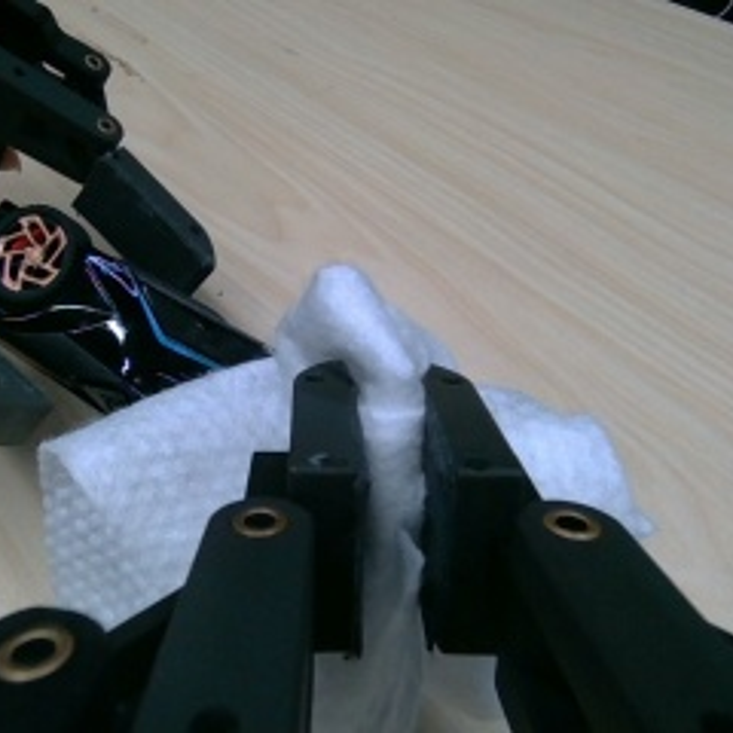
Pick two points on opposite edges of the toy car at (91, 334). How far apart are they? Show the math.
Actual size ≈ 3.1 cm
Endpoints: (59, 383), (133, 271)
Size in pixels = √((133 - 59)² + (383 - 271)²) = 134 px
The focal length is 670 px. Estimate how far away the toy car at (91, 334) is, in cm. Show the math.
Depth = focal length × actual size / size in pixels = 670 × 3.1 / 134 = 15.5 cm
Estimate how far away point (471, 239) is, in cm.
25.6
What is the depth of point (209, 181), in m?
0.273
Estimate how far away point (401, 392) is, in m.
0.094
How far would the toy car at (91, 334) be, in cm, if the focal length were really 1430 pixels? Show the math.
Depth = focal length × actual size / size in pixels = 1430 × 3.1 / 134 = 33.1 cm
